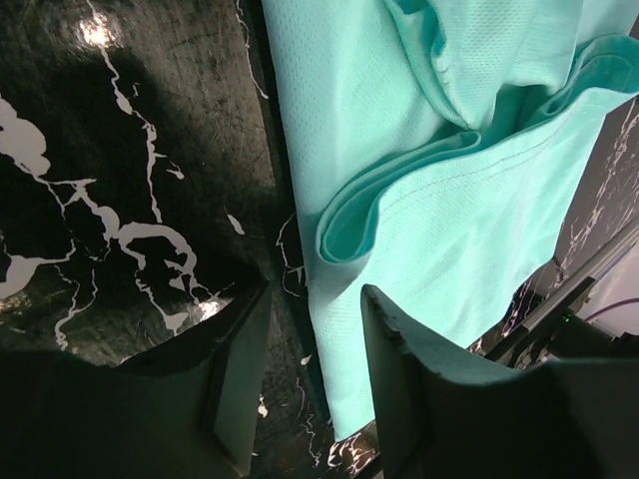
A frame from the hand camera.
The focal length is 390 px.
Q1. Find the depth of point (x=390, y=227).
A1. 16.1 cm.

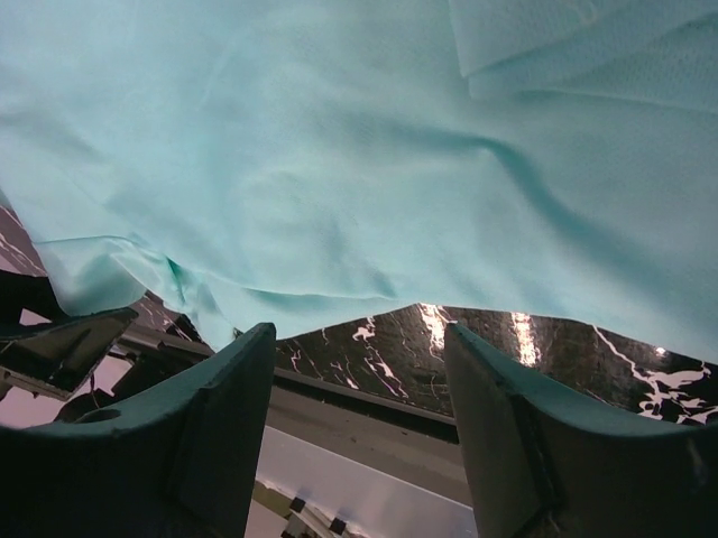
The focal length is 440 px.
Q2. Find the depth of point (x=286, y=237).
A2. 20.5 cm.

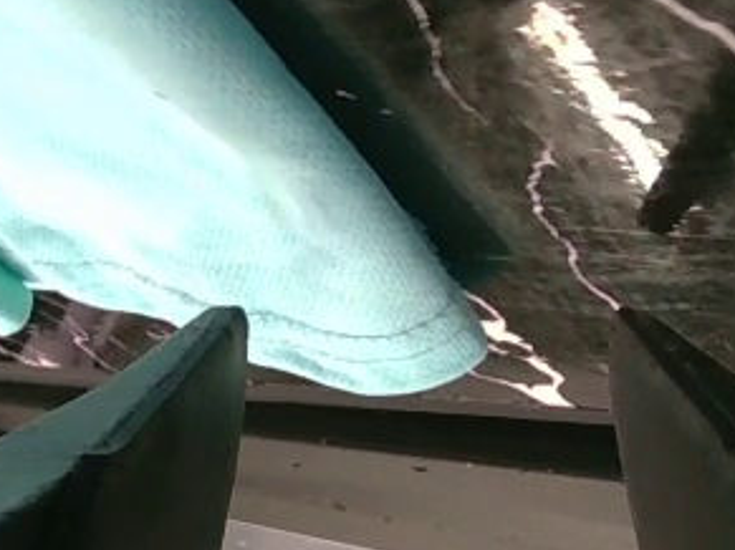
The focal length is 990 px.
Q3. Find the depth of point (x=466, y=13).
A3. 11.3 cm.

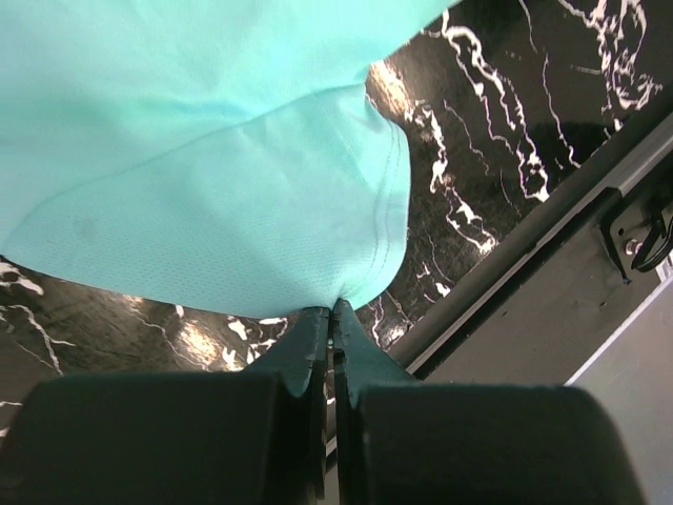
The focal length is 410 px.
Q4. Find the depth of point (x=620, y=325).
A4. 37.4 cm.

